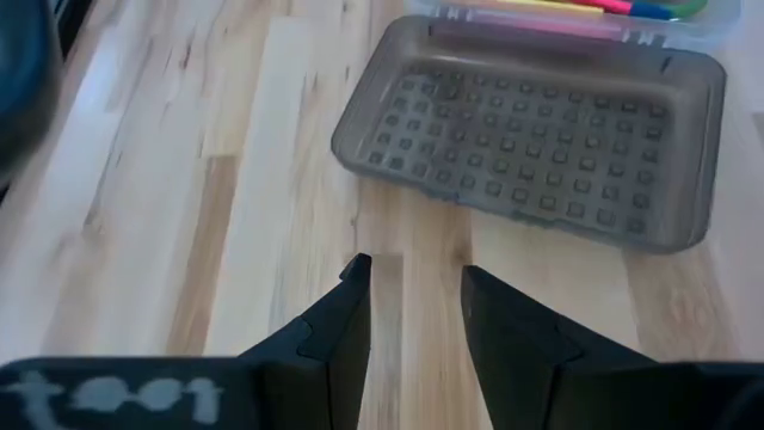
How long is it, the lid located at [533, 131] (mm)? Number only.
251

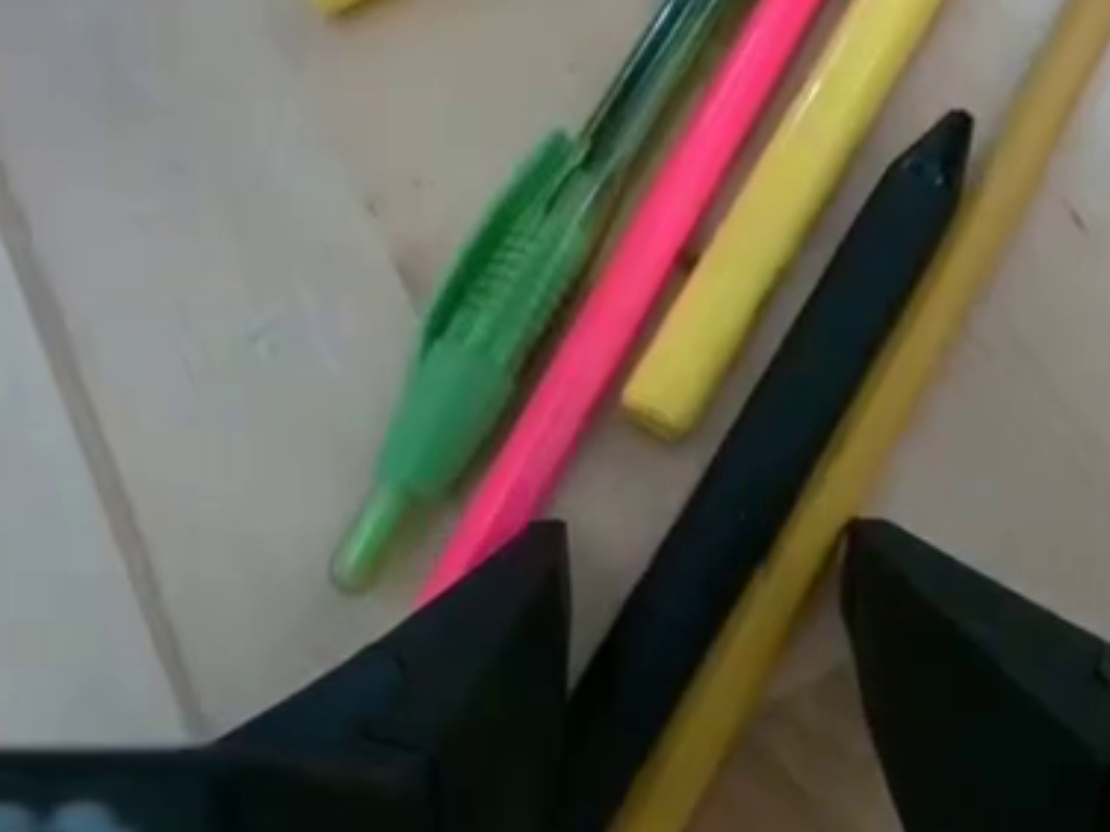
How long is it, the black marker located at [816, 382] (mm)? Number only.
83

